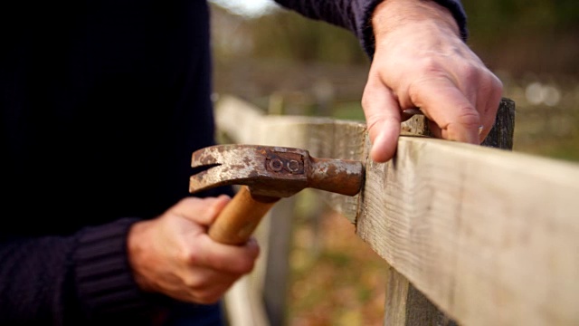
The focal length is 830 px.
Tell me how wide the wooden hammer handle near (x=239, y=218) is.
2.9 cm.
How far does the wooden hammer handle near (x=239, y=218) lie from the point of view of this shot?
63.9 cm.
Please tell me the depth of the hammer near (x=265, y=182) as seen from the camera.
53.5 cm.
